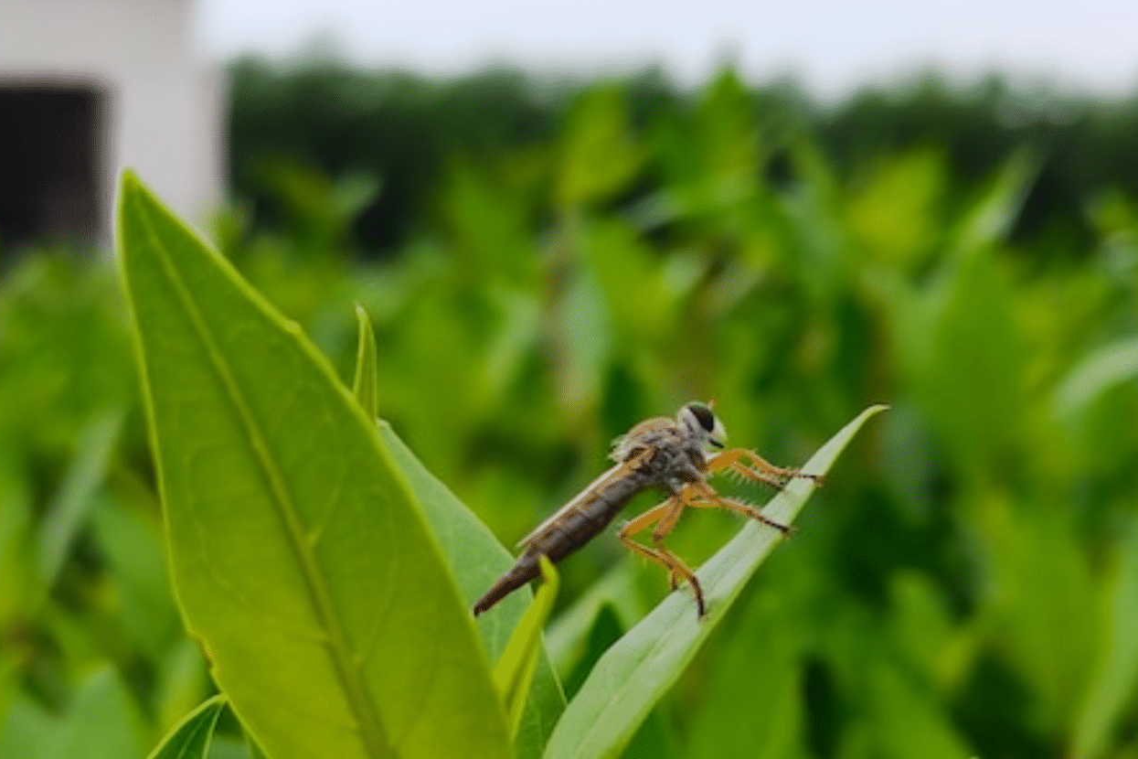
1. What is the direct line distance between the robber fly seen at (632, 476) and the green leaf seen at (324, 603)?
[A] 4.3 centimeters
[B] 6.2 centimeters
A
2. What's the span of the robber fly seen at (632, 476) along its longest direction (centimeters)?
2.3 centimeters
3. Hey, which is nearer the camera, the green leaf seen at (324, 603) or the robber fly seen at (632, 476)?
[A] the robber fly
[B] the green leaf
B
